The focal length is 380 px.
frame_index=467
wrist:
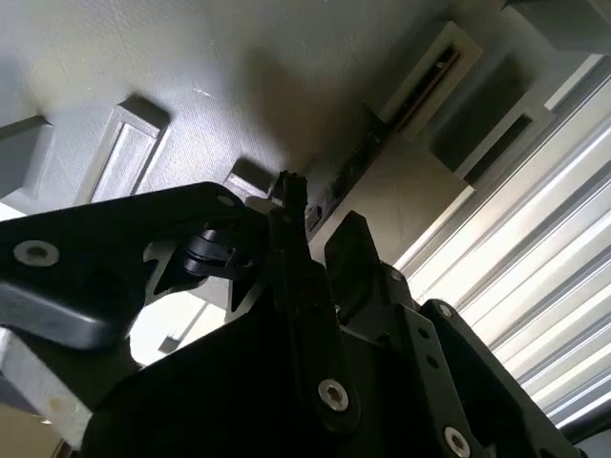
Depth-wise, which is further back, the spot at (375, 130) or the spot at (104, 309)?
spot at (375, 130)

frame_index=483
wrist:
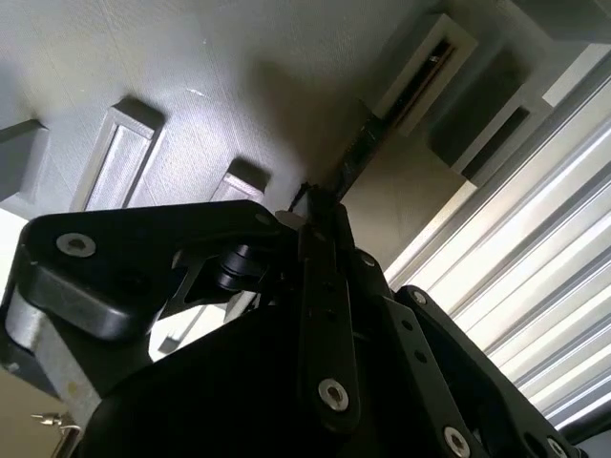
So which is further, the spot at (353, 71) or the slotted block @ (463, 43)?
spot at (353, 71)

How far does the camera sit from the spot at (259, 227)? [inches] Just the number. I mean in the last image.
4.2

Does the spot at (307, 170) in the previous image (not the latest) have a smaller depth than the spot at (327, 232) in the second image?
no

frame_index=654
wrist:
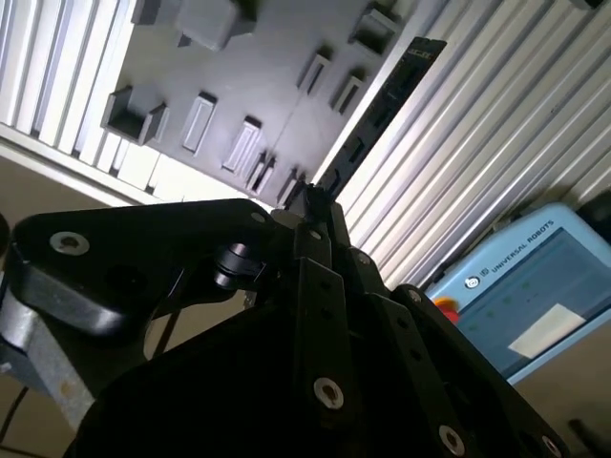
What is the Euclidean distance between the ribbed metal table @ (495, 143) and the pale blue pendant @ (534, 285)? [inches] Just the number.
7.0

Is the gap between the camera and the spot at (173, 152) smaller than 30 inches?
yes

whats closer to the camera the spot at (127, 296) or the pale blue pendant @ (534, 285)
spot at (127, 296)

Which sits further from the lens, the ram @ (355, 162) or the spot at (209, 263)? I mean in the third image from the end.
ram @ (355, 162)

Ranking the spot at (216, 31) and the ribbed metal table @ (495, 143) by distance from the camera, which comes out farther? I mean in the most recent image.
ribbed metal table @ (495, 143)

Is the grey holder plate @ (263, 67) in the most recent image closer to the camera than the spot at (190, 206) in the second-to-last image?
no

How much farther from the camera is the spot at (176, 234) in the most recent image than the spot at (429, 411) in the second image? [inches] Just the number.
0.8

